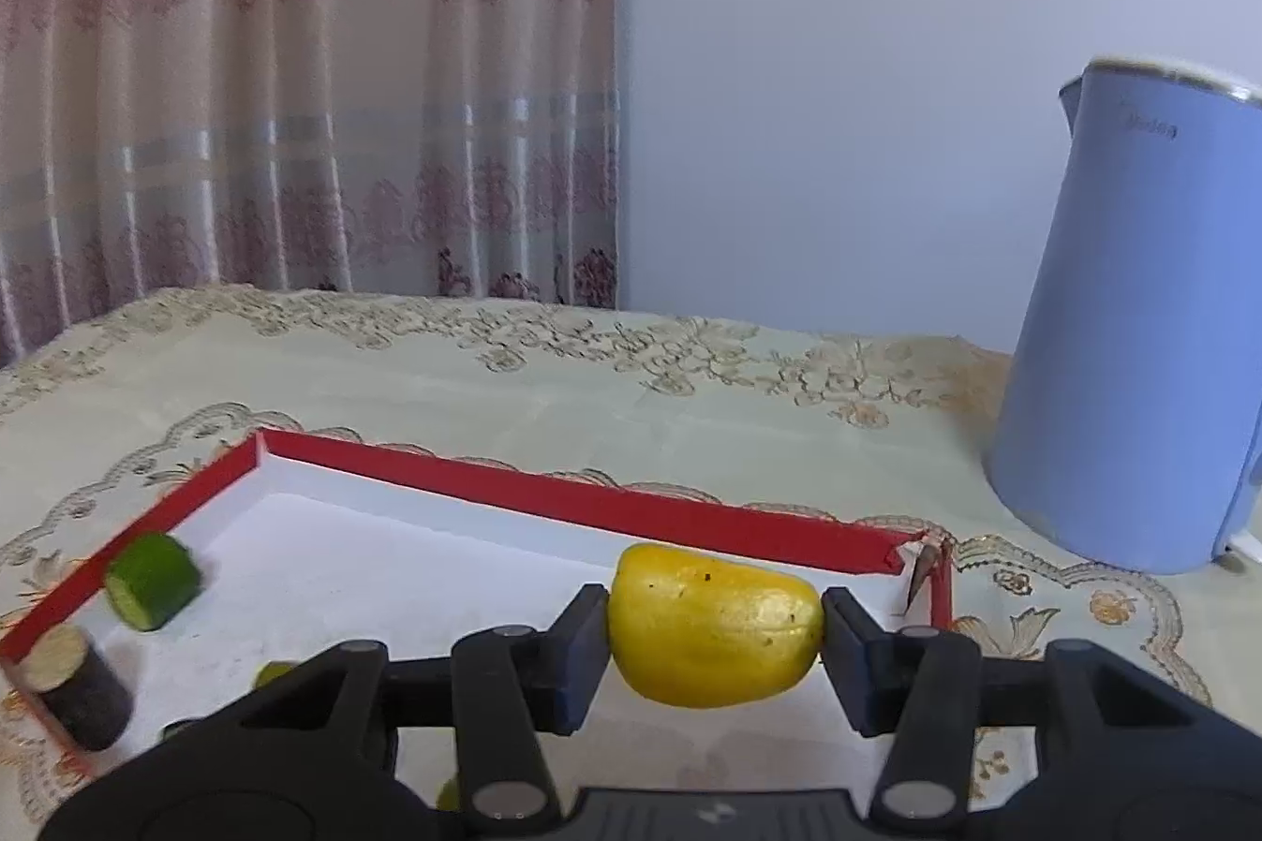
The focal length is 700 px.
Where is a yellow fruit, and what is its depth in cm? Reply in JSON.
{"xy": [714, 638], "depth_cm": 12.4}
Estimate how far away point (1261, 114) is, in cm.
19.7
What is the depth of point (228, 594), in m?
0.235
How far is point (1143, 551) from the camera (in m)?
0.281
